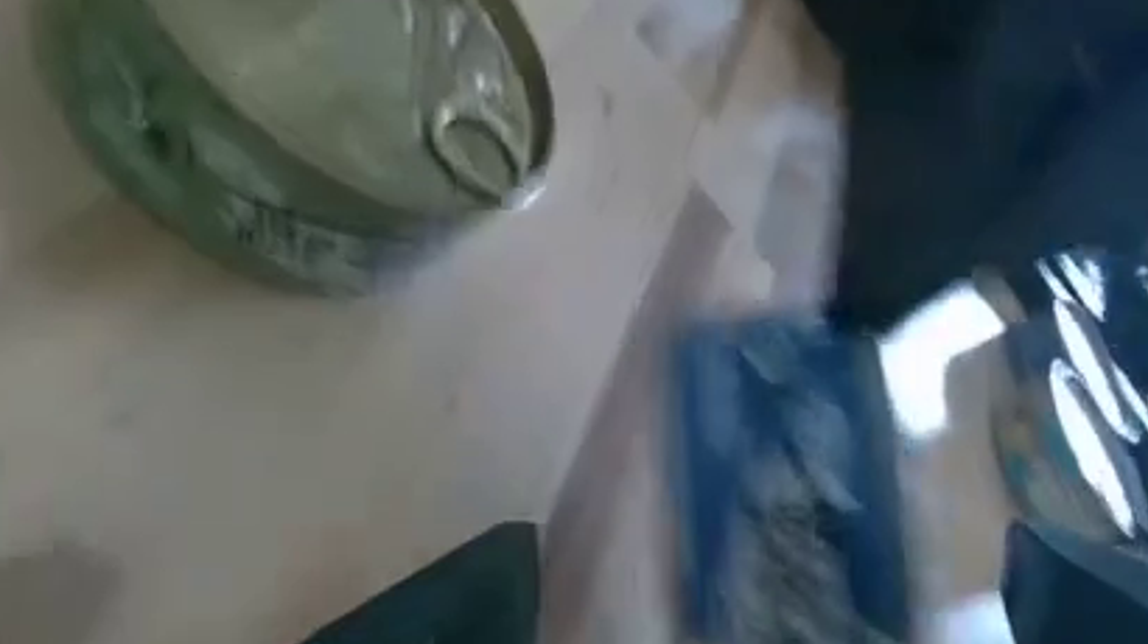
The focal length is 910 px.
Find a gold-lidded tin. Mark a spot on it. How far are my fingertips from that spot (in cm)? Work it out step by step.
Where the fingertips would meet: pixel (784, 556), depth ≈ 10.9 cm
Gold-lidded tin: pixel (298, 77), depth ≈ 14.5 cm
Ahead = object depth − fingertip depth = 14.5 − 10.9 = 3.6 cm
Right of the fingertips ≈ -7.4 cm
Down from the fingertips ≈ -7.0 cm
Distance = √(ahead² + right² + down²) = √(3.6² + (-7.4)² + (-7.0)²) = 10.8 cm
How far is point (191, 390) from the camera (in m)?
0.143
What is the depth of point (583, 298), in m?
0.229
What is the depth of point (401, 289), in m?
0.184
